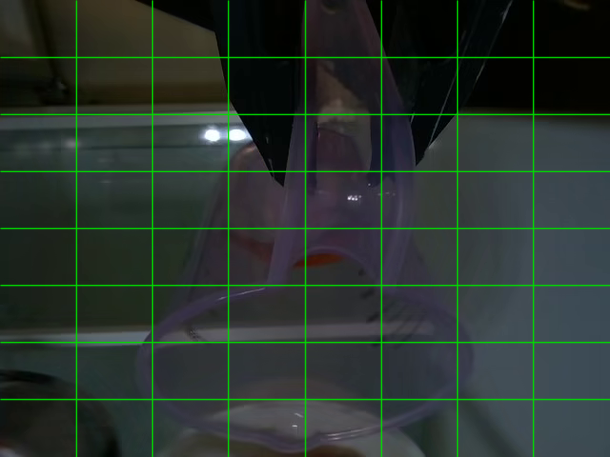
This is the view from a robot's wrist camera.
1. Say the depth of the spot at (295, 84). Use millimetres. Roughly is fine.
67
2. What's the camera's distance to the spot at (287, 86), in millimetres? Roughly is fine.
67
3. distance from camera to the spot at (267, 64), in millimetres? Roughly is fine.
64
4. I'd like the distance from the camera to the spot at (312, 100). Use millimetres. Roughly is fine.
76
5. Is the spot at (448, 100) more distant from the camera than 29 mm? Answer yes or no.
yes
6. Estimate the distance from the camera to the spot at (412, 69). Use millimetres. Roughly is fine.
67
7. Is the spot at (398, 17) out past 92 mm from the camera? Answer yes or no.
no
